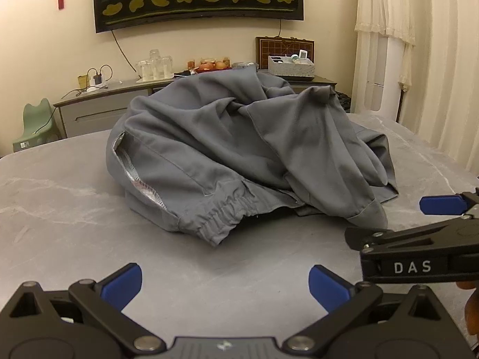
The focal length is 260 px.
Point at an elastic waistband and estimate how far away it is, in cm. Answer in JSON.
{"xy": [223, 214], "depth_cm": 26.1}
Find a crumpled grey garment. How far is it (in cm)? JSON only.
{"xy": [244, 159], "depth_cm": 30.1}
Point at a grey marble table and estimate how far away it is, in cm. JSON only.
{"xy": [33, 222], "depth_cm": 32.9}
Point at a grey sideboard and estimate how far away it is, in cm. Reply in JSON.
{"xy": [106, 107], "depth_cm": 141.8}
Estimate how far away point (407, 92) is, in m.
1.34
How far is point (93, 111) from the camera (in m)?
1.42
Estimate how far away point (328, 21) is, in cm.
142.1
